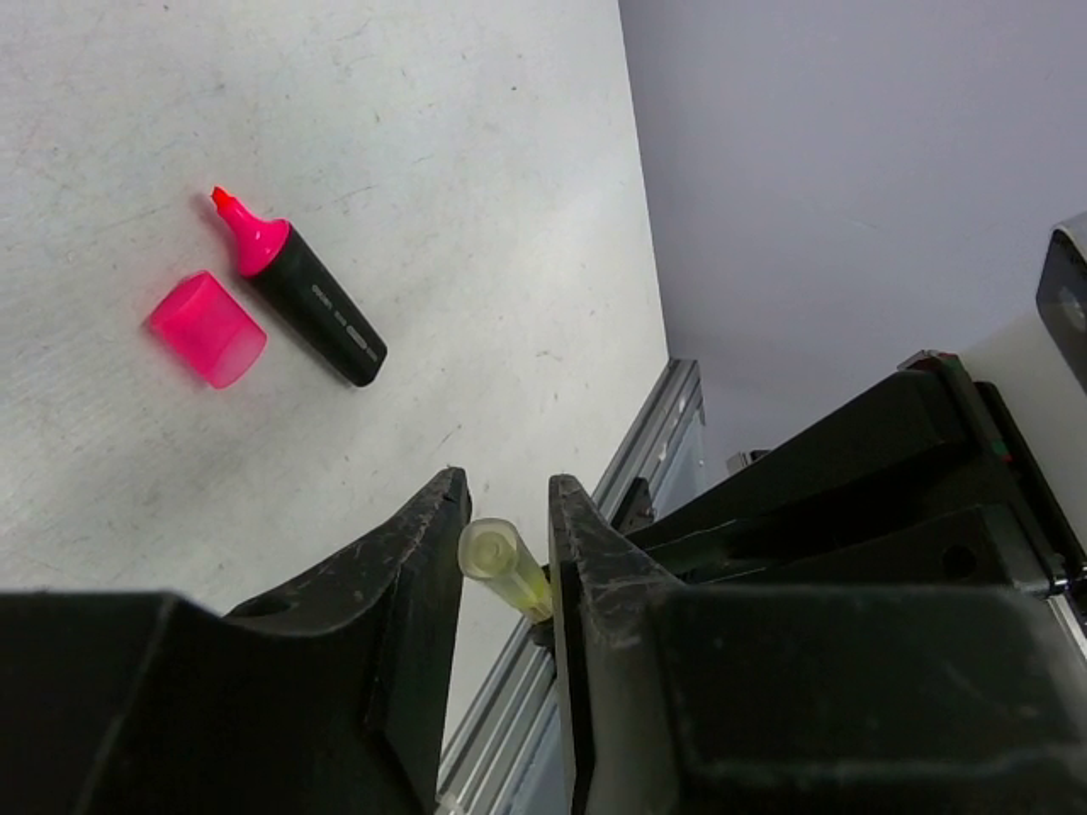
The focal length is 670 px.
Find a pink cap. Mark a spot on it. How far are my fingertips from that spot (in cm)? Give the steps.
Where the fingertips would meet: pixel (506, 489), depth ≈ 14.9 cm
Pink cap: pixel (201, 321), depth ≈ 21.3 cm
Forward = object depth − fingertip depth = 21.3 − 14.9 = 6.4 cm
Right of the fingertips ≈ -10.1 cm
Down from the fingertips ≈ -4.6 cm
Distance = √(forward² + right² + down²) = √(6.4² + (-10.1)² + (-4.6)²) = 12.8 cm
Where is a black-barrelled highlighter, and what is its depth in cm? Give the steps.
Pixel: (289, 275)
Edge pixels: (215, 188), (372, 380)
Size in the image = √((372 − 215)² + (380 − 188)²) = 248 px
Actual size ≈ 9.7 cm
Distance = focal length × actual size / size in the image = 670 × 9.7 / 248 = 26.2 cm
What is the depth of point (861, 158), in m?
0.56
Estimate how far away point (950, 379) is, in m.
0.16
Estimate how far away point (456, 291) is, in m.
0.35
